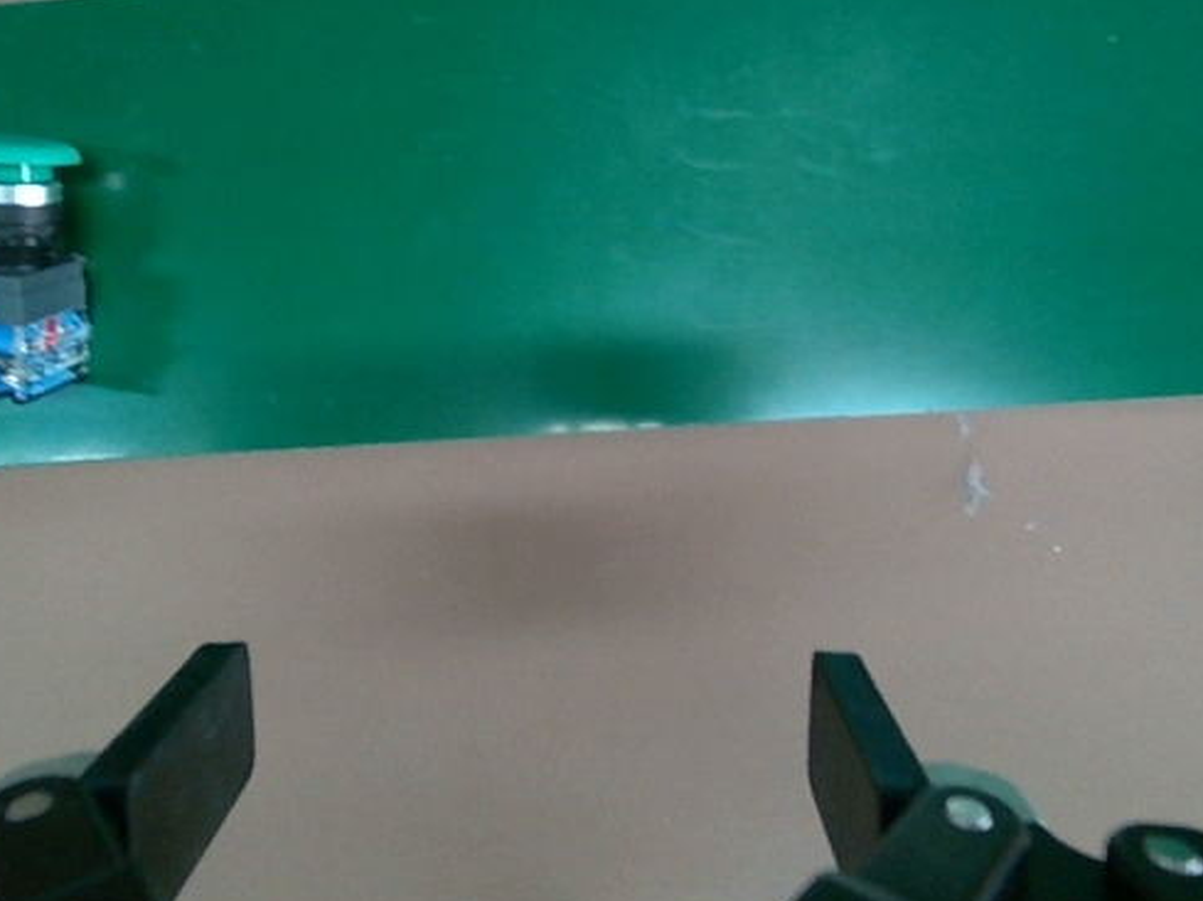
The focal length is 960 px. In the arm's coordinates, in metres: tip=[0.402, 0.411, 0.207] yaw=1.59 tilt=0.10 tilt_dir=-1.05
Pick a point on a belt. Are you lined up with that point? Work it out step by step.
Belt: at (744, 178)
Going straight down, the gripper lands at: (616, 392)
Gap right in the picture ≈ 0.045 m
Gap up in the picture ≈ 0.083 m
Picture right, in the arm's axes = (cos(yaw), sin(yaw)) = (cos(1.59), sin(1.59)) = (-0.019, 1.000)
Picture up, in the arm's axes = (-sin(yaw), cos(yaw)) = (-1.000, -0.019)
Move = gap right × picture right + gap up × picture up = 0.045 × (-0.019, 1.000) + 0.083 × (-1.000, -0.019) = (-0.084, 0.043) m
New position = tip + move = (0.402, 0.411) + (-0.084, 0.043) = (0.318, 0.454) m
Length of the move = √((-0.084)² + 0.043²) = 0.094 m
Lined up (within 0.02 m)? 0.094 ≥ 0.02, so no
